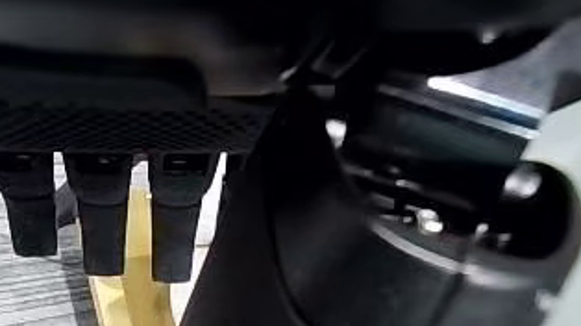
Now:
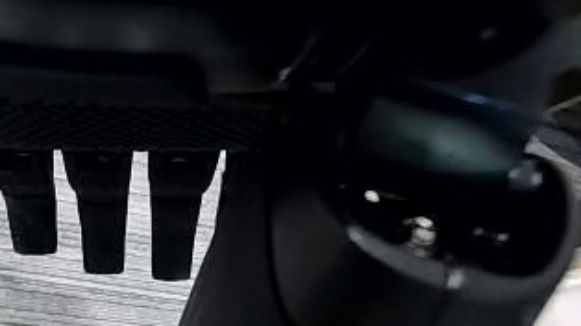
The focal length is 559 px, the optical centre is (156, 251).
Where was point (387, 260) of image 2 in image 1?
on the gripper
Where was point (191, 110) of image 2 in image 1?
on the gripper
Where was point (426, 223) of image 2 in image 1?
on the gripper
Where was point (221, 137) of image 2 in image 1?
on the gripper
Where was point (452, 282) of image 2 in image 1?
on the gripper
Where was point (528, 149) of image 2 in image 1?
on the gripper
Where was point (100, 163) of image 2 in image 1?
on the gripper
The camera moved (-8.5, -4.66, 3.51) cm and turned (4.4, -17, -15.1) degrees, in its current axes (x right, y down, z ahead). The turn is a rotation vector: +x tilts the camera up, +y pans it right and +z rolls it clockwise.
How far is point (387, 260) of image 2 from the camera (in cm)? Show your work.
In image 1: it moves with the camera, so can't triangulate
Depth by eye ≈ 4.7 cm
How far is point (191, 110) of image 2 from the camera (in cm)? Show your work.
In image 1: it moves with the camera, so can't triangulate
Depth by eye ≈ 6.5 cm
